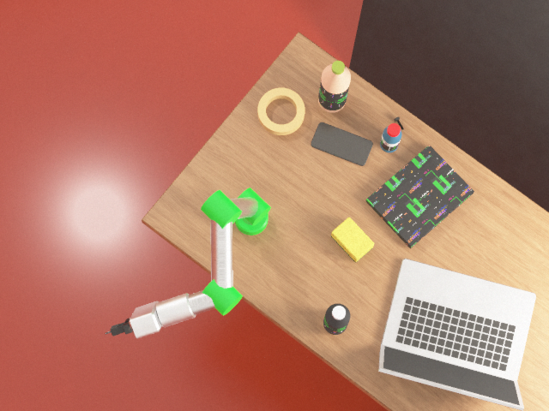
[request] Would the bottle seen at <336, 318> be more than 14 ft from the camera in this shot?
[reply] nope
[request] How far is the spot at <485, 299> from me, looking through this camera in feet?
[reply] 10.9
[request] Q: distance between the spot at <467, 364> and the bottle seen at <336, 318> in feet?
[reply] 1.1
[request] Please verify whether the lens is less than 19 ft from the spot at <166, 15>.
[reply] yep
